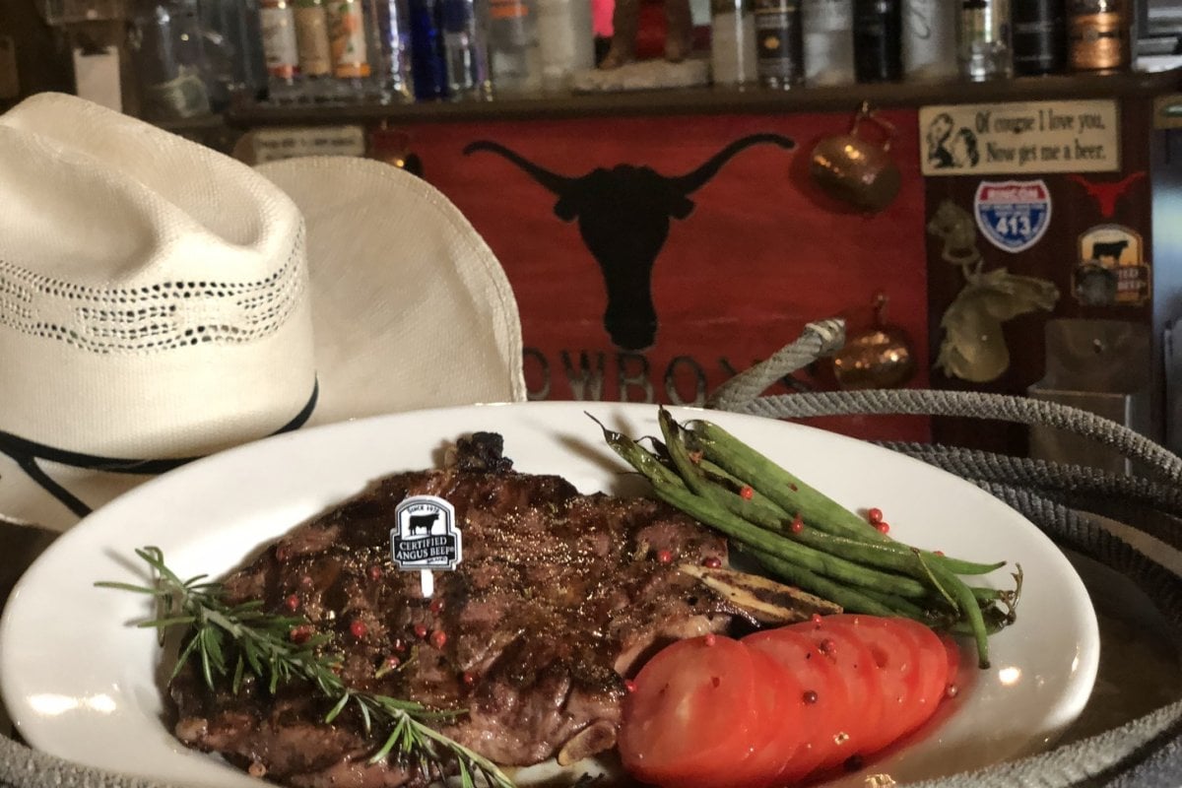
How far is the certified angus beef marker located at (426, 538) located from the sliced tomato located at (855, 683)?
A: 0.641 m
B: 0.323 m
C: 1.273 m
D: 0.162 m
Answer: D
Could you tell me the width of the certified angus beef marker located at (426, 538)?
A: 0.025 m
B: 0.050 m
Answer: A
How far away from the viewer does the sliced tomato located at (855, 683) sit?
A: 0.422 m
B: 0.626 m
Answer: B
